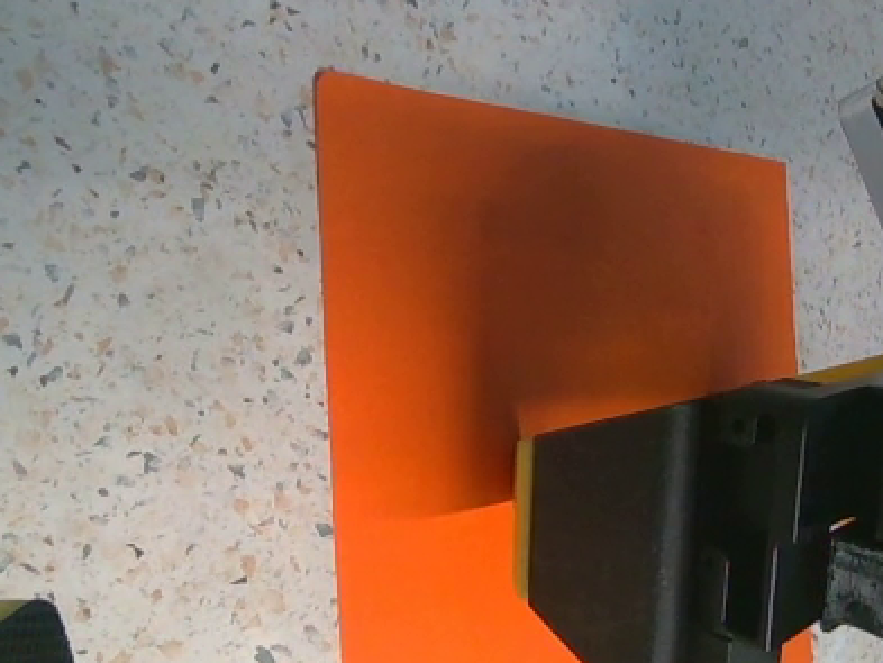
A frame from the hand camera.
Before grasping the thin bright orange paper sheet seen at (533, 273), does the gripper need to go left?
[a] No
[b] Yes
[a]
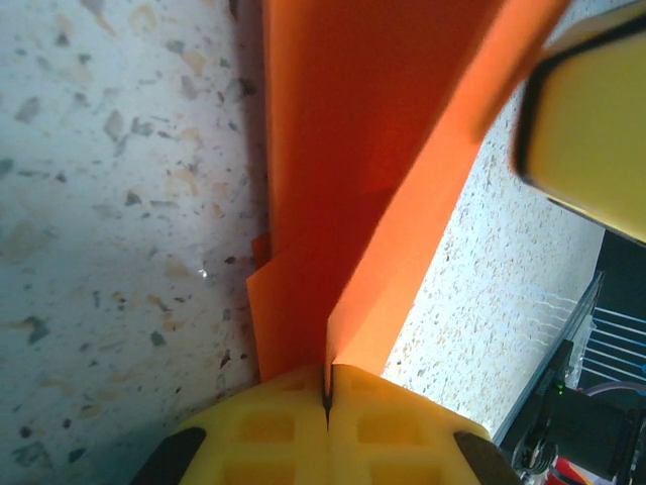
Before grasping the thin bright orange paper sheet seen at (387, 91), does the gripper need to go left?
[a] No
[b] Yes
[a]
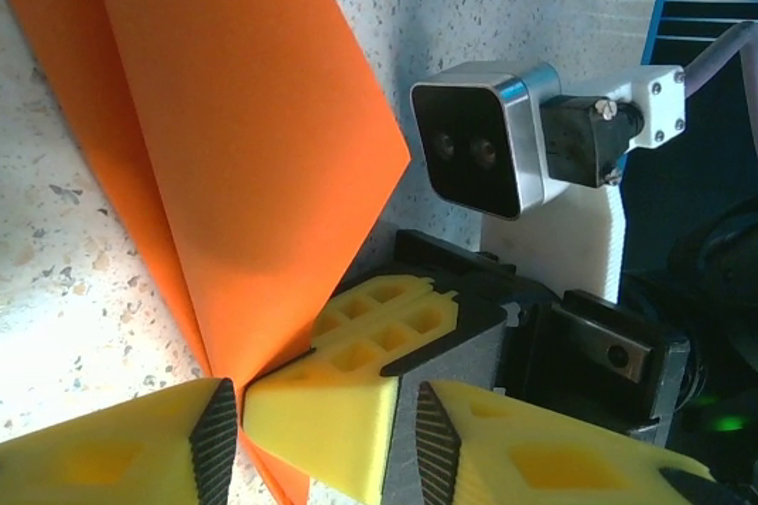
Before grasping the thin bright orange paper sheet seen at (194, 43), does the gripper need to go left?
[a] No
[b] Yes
[b]
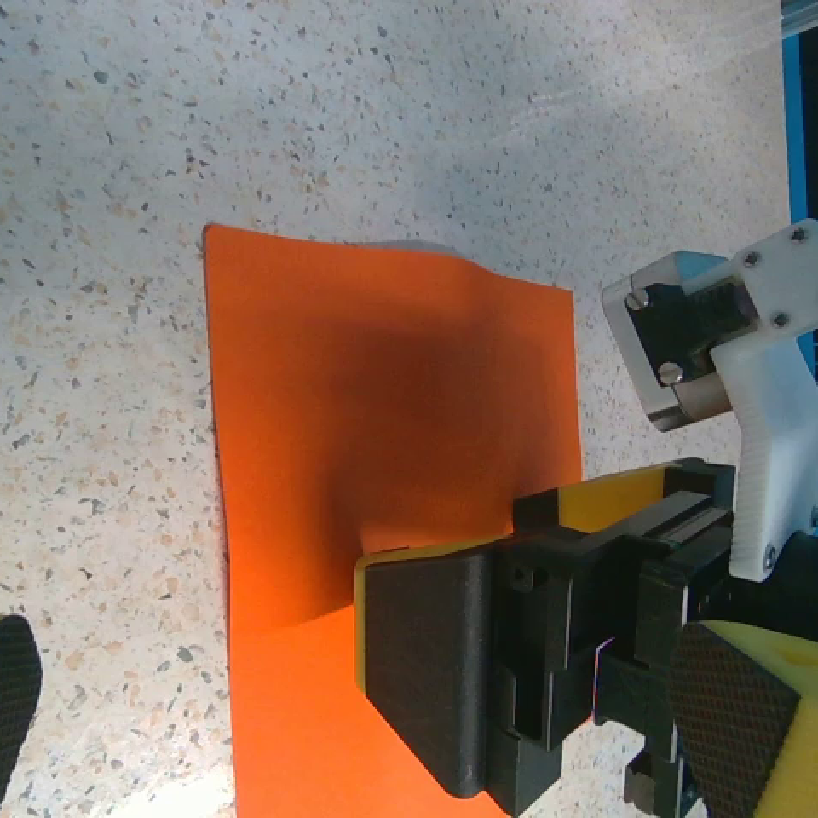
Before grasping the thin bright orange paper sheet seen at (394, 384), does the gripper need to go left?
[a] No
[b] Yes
[a]
